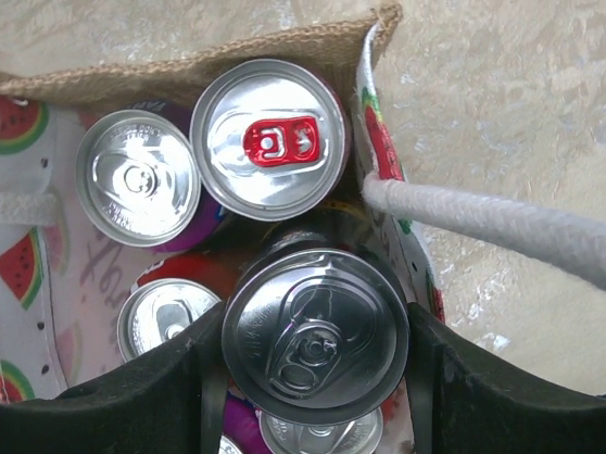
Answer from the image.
How much jaw opening does the silver-topped beverage can at column 269, row 127 require?
a: 0.03 m
b: 0.05 m
c: 0.02 m
b
For the bag and the silver-topped beverage can at column 269, row 127, which is farther from the camera?
a: the bag
b: the silver-topped beverage can
a
